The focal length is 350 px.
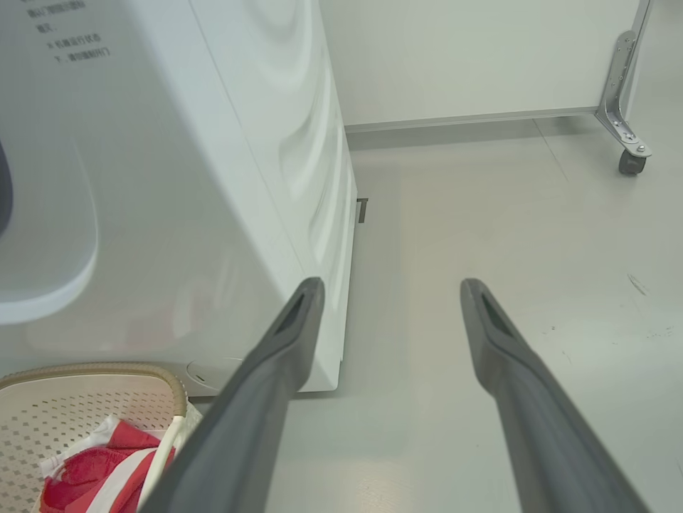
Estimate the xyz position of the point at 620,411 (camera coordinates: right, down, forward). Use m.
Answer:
(0.332, 0.186, 0.383)

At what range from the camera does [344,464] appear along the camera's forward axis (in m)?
0.408

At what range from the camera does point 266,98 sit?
280 mm

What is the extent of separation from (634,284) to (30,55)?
0.693 m

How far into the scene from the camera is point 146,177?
0.705 feet

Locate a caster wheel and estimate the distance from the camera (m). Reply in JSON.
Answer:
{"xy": [629, 162], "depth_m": 0.644}

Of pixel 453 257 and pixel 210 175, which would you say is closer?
pixel 210 175

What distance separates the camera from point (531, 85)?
71.2cm

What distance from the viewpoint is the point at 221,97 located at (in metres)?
0.215

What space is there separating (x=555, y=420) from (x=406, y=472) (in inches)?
15.56

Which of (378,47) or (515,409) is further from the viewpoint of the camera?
(378,47)

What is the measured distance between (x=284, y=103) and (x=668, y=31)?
169.8cm

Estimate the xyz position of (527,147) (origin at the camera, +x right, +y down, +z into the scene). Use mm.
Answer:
(440, -260, 791)

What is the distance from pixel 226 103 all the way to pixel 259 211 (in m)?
0.074

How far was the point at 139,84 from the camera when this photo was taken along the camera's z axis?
17.4cm

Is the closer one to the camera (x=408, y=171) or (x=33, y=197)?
(x=33, y=197)

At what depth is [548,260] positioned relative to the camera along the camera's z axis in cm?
55.9

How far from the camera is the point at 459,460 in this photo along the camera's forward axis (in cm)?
38.5
